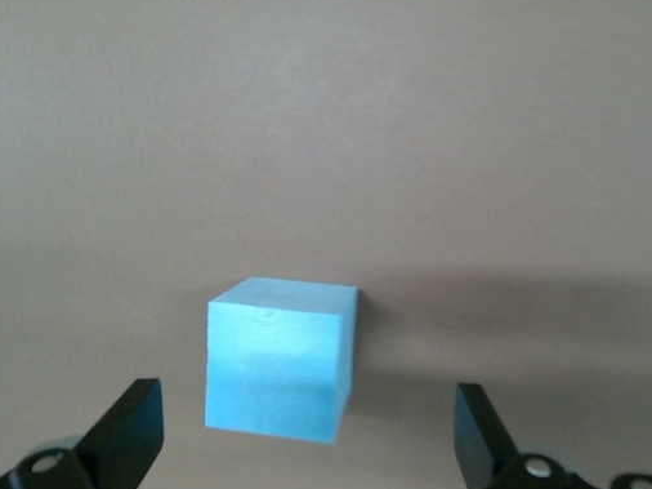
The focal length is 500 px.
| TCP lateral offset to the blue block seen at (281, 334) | left 1.5 cm |
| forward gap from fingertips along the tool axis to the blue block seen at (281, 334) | 4.0 cm |
